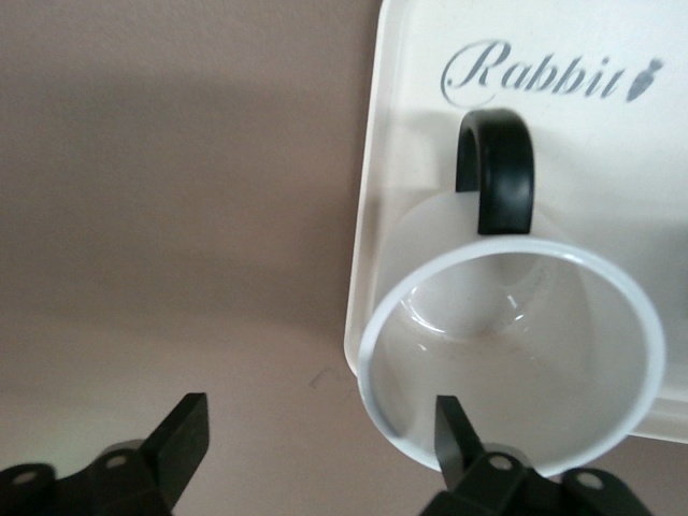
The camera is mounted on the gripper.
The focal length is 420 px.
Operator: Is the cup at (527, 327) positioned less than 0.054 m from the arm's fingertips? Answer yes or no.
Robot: no
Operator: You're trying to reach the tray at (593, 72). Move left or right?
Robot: right
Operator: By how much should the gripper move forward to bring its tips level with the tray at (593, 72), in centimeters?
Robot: 1.9 cm
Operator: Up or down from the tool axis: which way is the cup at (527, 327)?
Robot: up
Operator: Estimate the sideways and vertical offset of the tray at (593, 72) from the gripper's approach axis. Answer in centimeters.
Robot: right: 11.2 cm, up: 14.0 cm
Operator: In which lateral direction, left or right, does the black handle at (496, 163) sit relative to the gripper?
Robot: right
